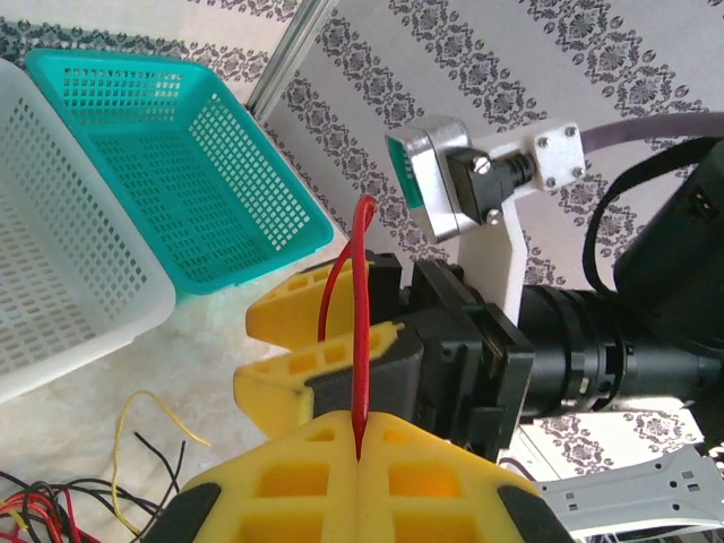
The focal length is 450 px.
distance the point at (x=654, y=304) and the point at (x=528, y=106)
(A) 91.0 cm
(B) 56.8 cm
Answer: B
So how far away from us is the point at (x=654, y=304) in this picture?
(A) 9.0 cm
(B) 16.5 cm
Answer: B
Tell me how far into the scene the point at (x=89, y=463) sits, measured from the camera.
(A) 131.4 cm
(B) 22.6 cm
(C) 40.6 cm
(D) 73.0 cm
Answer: C
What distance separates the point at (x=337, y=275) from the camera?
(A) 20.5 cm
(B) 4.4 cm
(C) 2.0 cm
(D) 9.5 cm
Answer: A
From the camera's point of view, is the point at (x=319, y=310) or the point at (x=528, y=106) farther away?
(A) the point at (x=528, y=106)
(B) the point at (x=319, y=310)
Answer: A
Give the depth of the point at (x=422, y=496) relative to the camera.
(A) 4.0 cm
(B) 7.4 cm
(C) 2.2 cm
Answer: B
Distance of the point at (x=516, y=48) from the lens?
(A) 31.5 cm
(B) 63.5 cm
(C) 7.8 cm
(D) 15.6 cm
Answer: B
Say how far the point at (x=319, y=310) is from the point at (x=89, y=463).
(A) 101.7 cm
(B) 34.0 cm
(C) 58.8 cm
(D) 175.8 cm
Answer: B
